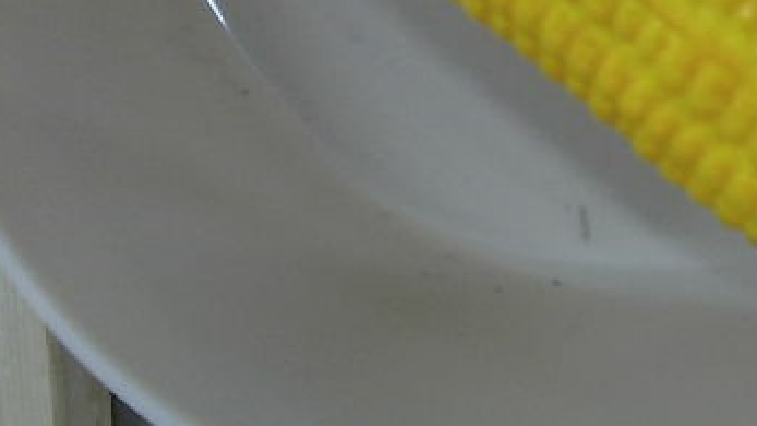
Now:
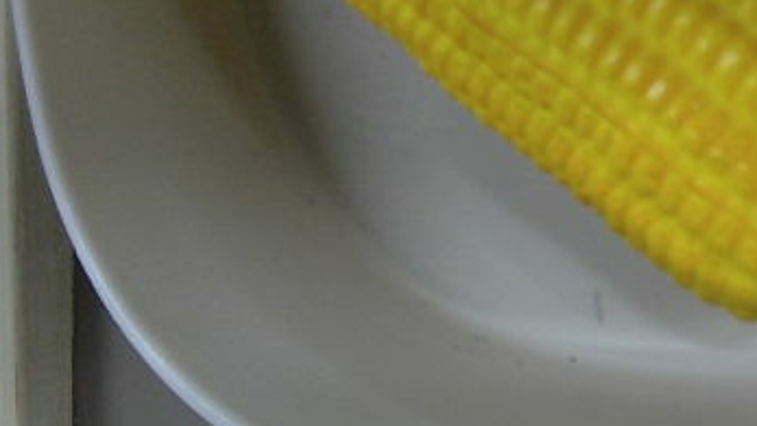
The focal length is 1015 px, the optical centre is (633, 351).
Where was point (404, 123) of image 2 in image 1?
hidden
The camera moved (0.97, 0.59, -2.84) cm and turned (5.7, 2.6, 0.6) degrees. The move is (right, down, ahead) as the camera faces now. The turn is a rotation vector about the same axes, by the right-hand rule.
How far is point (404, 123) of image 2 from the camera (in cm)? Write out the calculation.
Same point in image 1: hidden, so can't triangulate
Depth ≈ 20.3 cm
